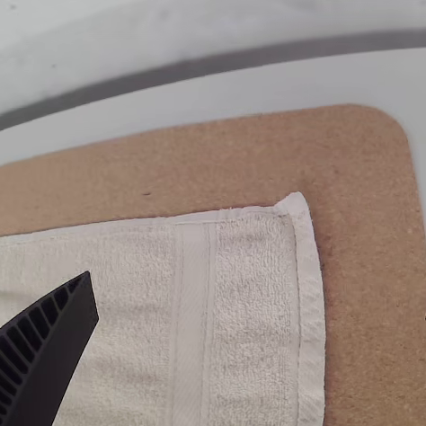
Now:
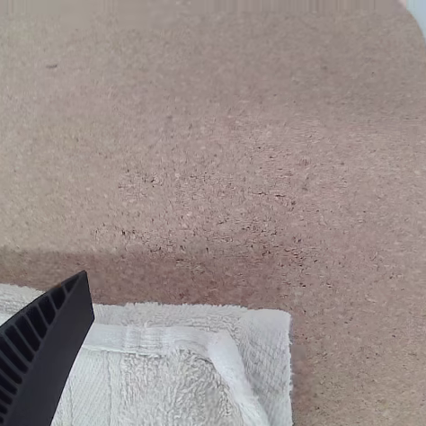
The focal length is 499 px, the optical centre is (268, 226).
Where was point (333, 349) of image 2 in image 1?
[360, 361]
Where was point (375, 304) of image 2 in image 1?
[388, 326]
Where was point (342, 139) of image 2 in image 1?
[355, 217]
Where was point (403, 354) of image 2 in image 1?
[413, 360]
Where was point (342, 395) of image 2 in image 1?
[370, 394]
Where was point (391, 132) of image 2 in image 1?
[389, 206]
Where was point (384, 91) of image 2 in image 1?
[382, 178]
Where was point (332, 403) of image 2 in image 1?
[363, 400]
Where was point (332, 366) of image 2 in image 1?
[360, 373]
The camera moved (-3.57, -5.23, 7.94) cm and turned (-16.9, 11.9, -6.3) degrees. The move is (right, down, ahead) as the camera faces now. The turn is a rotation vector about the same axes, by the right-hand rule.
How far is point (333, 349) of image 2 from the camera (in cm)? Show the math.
Same point in image 1: (360, 361)
Lens distortion: too large to triangulate
Depth by eye ≈ 19.2 cm
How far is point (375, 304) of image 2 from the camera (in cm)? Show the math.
Same point in image 1: (388, 326)
Lens distortion: too large to triangulate
Depth by eye ≈ 19.5 cm
